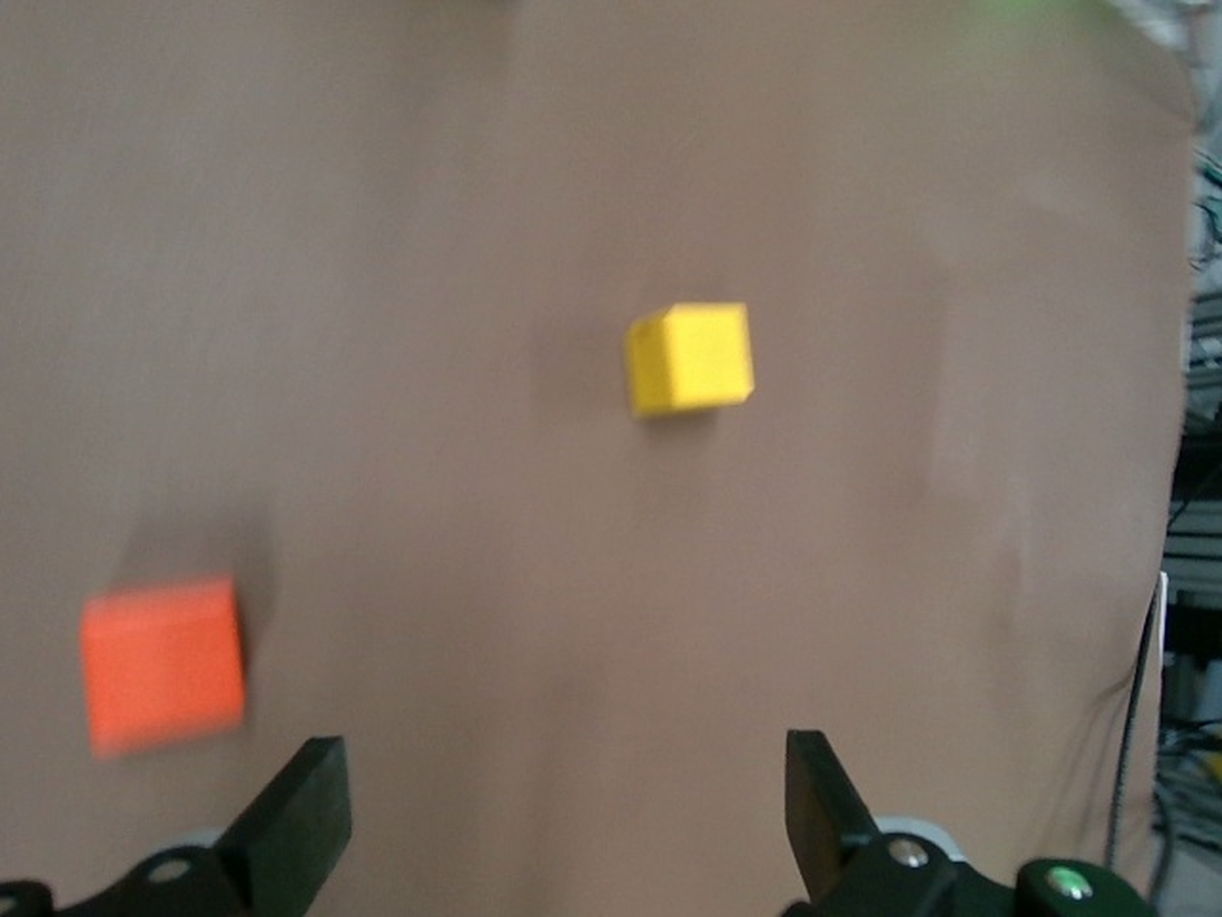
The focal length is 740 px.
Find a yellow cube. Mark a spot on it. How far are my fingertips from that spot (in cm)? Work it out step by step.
Where the fingertips would meet: at (570, 746), depth ≈ 16.4 cm
Yellow cube: at (690, 352), depth ≈ 39.8 cm
Ahead = object depth - fingertip depth = 39.8 - 16.4 = 23.4 cm
Right of the fingertips ≈ 5.0 cm
Down from the fingertips ≈ -12.4 cm
Distance = √(ahead² + right² + down²) = √(23.4² + 5.0² + (-12.4)²) = 27.0 cm
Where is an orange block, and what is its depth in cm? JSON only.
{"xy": [159, 648], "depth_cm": 27.9}
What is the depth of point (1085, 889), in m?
0.092
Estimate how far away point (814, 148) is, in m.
0.509
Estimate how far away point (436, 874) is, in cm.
36.5
